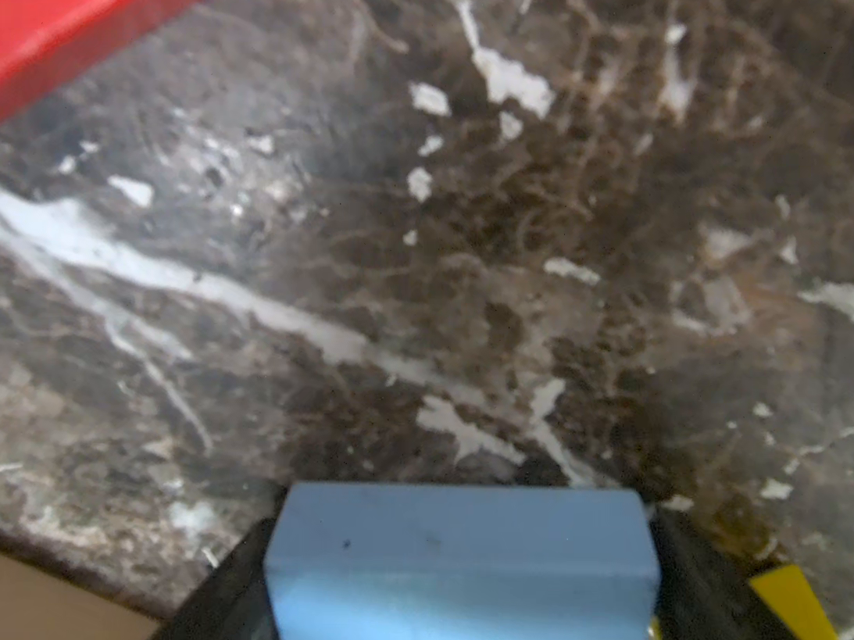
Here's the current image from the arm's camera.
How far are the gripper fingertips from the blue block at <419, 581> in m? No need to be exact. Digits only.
0.02

